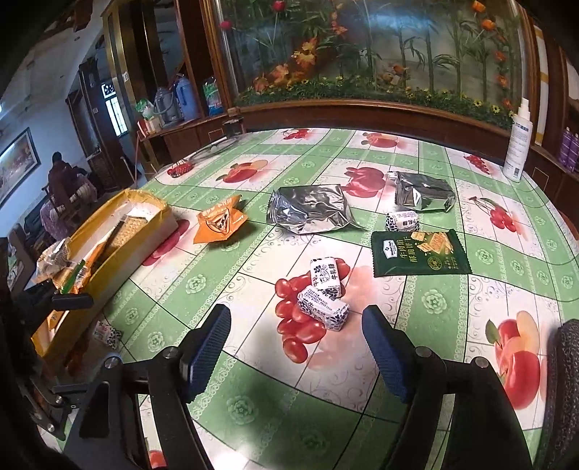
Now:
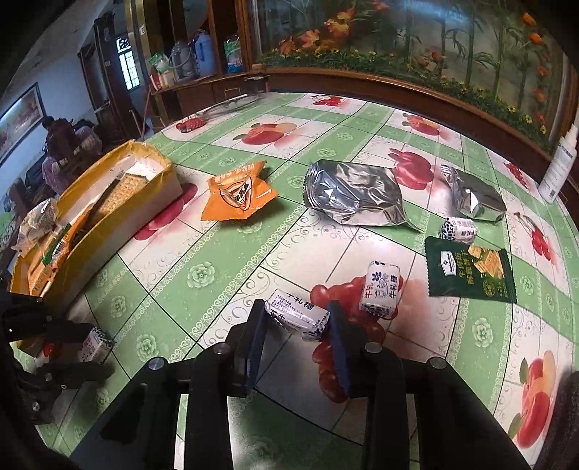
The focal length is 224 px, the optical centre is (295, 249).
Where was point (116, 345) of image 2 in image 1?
[131, 343]
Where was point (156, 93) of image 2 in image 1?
[144, 139]
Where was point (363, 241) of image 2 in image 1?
[316, 244]
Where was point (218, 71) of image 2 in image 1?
[200, 114]
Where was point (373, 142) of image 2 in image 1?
[332, 165]
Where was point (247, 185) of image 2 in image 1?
[226, 215]
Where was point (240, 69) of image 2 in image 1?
[221, 110]
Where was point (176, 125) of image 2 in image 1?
[167, 172]
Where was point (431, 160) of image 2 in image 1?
[385, 170]
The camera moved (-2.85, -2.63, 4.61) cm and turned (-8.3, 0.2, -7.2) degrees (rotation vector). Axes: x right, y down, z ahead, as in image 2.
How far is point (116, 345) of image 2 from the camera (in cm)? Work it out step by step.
Match in image 1: (131, 343)
Lens distortion: too large to triangulate
Estimated depth ≈ 11.5 cm
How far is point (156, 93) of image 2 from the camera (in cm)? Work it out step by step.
Match in image 1: (144, 139)
Lens distortion: too large to triangulate
Estimated depth ≈ 125.7 cm
